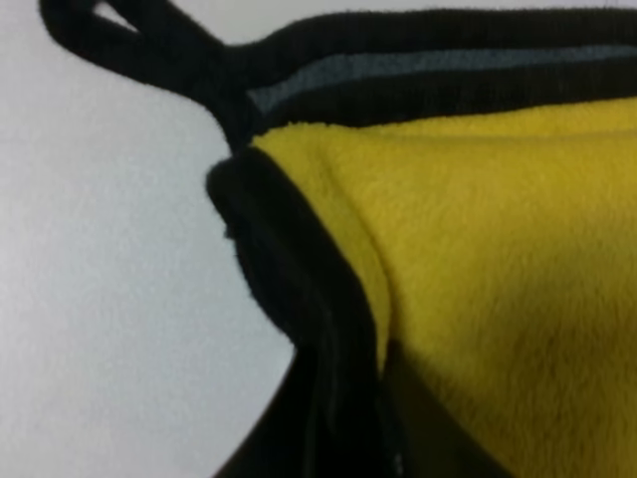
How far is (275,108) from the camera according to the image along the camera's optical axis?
0.130m

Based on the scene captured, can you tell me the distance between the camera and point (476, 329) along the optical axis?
4.52 inches

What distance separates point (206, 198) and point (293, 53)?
3.7cm

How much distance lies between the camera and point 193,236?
12.9cm

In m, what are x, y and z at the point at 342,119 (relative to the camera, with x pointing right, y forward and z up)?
(0.005, 0.129, 0.025)

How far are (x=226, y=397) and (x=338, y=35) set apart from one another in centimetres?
8.1

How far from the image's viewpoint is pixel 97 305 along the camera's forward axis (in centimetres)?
12.2

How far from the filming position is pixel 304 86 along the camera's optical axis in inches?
5.17

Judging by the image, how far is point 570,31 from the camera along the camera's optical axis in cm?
13.9

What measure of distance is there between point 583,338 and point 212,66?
0.094 metres

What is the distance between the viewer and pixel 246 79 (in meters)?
0.131

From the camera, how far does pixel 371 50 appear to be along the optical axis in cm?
13.3

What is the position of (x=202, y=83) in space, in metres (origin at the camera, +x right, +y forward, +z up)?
(-0.025, 0.131, 0.033)

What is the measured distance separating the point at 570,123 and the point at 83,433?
120mm

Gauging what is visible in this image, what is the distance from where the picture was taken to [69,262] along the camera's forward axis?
122 mm

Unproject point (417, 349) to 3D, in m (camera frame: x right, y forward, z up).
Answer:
(0.019, 0.113, -0.021)

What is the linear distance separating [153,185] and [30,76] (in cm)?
3.3

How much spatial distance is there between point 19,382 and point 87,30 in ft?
0.240
